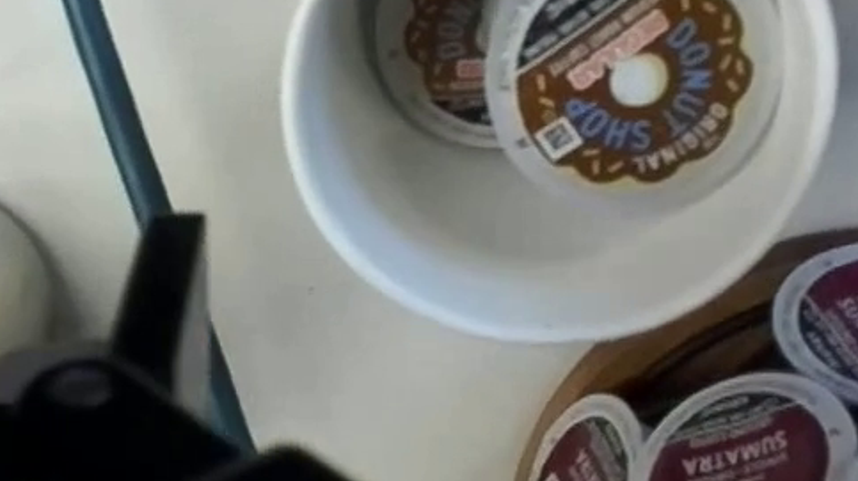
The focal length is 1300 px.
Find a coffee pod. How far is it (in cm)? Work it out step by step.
Pixel: (750, 451)
Opposite edges: (643, 462), (850, 462)
Size in pixels = 850 - 643 = 207 px
Real size ≈ 4.5 cm
Distance = focal length * real size / size in pixels = 1300 * 4.5 / 207 = 28.3 cm
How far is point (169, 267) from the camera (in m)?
0.140
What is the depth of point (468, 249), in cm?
24.2
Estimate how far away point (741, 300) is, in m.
0.325
